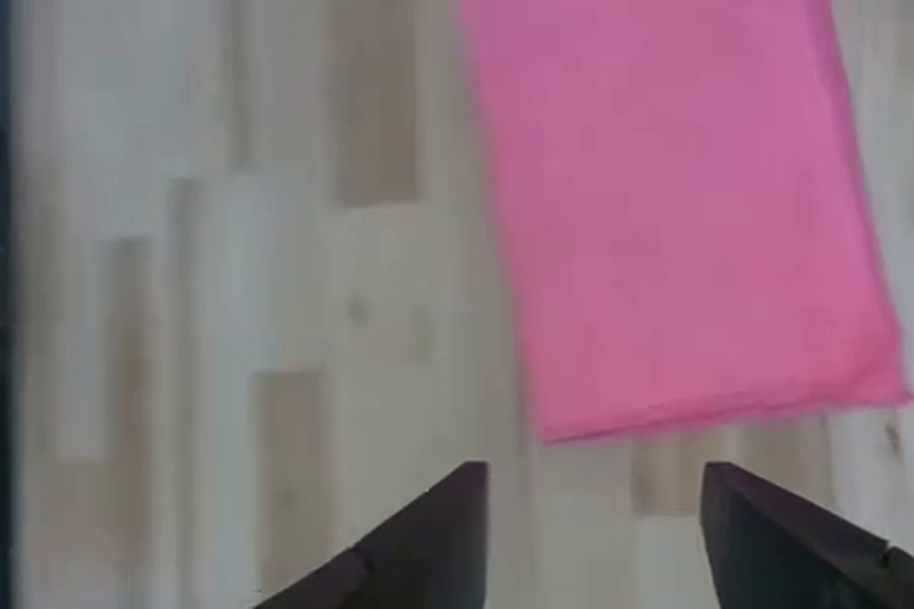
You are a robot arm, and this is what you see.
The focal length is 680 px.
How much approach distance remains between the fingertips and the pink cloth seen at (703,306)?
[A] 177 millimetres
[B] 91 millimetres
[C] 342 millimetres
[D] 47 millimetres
A
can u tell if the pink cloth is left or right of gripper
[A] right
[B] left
A
